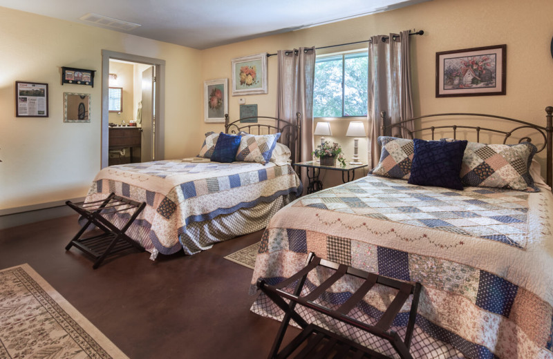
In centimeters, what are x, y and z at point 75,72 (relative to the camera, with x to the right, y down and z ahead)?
(-267, -142, 443)

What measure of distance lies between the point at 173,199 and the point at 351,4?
2.84 metres

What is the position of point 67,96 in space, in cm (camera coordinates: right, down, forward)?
(-277, -109, 442)

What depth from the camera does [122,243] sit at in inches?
128

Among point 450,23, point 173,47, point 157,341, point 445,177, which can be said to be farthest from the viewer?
point 173,47

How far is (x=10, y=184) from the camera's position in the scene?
4082mm

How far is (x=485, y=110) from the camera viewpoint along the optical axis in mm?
3312

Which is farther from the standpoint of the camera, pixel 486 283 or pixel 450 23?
pixel 450 23

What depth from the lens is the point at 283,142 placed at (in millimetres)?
4684

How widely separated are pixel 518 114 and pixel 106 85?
16.4ft

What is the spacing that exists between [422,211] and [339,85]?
9.21 ft

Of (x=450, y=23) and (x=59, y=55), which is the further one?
(x=59, y=55)

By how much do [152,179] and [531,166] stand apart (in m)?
3.33

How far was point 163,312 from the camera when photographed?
2068 millimetres

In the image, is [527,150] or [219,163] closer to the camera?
[527,150]

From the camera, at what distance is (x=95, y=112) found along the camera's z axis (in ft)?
15.3

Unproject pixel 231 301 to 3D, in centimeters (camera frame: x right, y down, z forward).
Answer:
(-30, 81, 221)

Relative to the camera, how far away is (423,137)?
12.1 ft

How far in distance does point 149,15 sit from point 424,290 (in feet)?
13.8

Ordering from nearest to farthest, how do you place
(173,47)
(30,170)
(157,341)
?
(157,341), (30,170), (173,47)

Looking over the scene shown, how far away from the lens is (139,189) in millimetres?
3158

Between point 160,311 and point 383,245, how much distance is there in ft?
4.62

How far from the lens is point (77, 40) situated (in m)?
4.45
